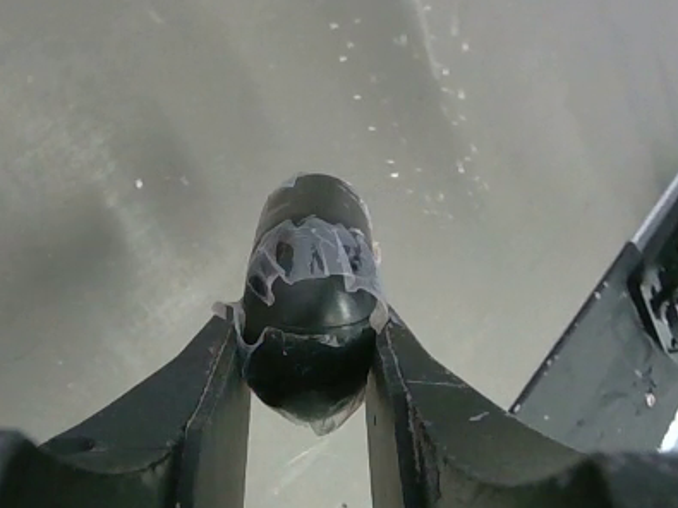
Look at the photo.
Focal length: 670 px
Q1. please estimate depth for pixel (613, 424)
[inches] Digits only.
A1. 15.1

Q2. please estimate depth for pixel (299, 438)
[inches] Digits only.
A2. 9.8

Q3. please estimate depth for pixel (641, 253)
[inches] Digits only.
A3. 16.0

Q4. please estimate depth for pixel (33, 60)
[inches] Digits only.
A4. 7.3

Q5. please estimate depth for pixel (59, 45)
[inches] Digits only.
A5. 7.5

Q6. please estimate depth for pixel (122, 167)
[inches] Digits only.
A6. 8.0

